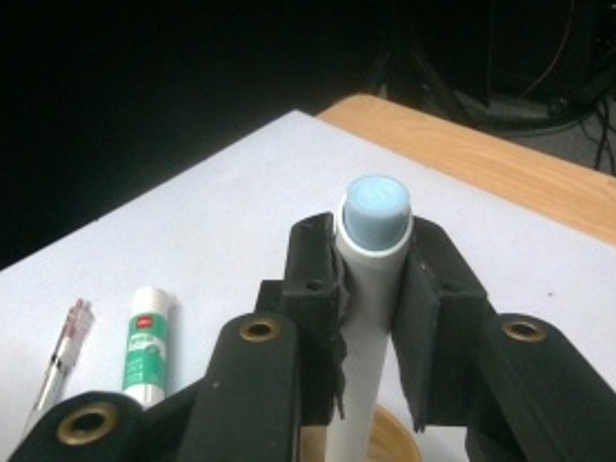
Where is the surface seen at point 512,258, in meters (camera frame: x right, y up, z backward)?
(0.141, -0.019, -0.330)

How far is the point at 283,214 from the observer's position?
1.377 feet

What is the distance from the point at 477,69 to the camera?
4.394ft

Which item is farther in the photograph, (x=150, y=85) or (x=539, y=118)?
(x=539, y=118)

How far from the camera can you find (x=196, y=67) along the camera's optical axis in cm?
113.6

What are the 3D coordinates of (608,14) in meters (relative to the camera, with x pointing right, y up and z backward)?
(0.877, 0.634, -1.388)

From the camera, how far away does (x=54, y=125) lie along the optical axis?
993 mm

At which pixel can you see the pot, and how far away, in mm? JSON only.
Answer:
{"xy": [390, 456], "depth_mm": 194}

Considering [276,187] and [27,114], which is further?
[27,114]

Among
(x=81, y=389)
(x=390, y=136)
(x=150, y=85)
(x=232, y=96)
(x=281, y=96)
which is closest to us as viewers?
(x=81, y=389)

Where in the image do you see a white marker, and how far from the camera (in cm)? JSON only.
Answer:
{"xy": [368, 298], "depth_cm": 9.4}

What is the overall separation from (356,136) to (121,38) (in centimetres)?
74.3

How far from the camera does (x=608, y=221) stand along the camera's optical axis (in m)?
0.36

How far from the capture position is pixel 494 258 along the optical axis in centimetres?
33.3

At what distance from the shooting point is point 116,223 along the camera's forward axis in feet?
1.52

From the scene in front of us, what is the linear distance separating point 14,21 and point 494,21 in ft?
3.70

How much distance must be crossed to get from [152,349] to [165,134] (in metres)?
0.92

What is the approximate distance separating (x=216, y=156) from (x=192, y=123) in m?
0.71

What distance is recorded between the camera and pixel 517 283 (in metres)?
0.31
